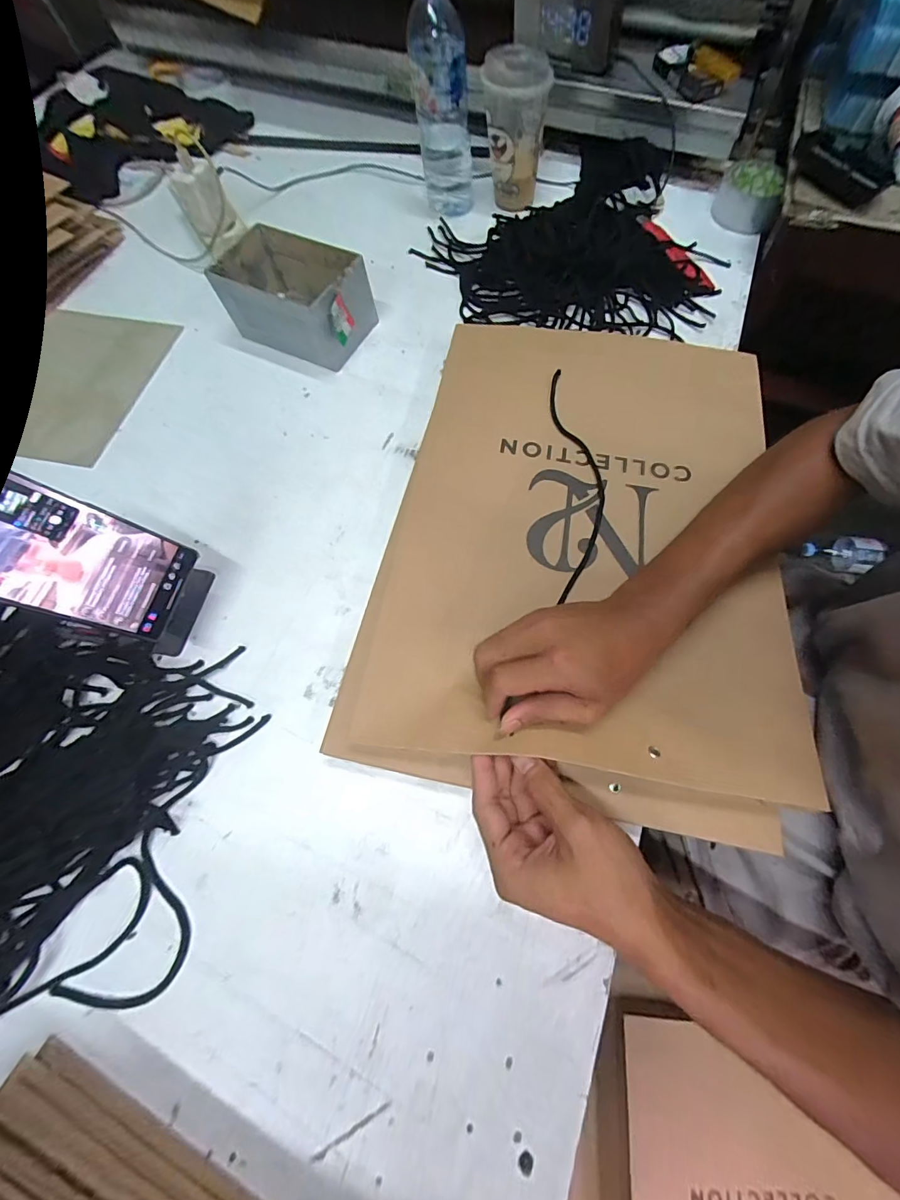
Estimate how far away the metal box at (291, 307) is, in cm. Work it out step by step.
Opposite edges: (207, 269), (373, 330)
Real span ≈ 20.1 cm
Span in pixels = √((373 − 207)² + (330 − 269)²) = 177 px
Focal length ≈ 450 px
Depth = focal length × real span / span in pixels = 450 × 20.1 / 177 = 51.1 cm
